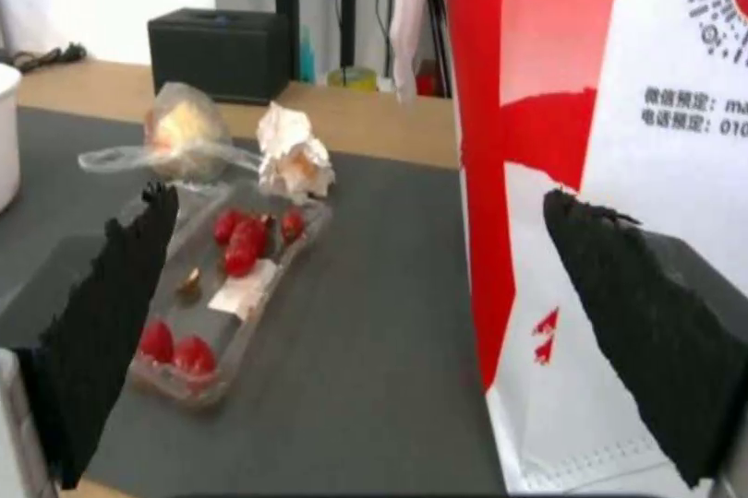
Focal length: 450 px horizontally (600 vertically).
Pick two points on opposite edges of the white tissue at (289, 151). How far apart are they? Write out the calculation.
Physical size ≈ 7.5 cm
Opposite edges: (262, 153), (326, 149)
Size in the image = √((326 - 262)² + (153 - 149)²) = 64 px
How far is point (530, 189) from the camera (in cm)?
20.4
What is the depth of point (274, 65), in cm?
74.0
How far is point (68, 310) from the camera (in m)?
0.080
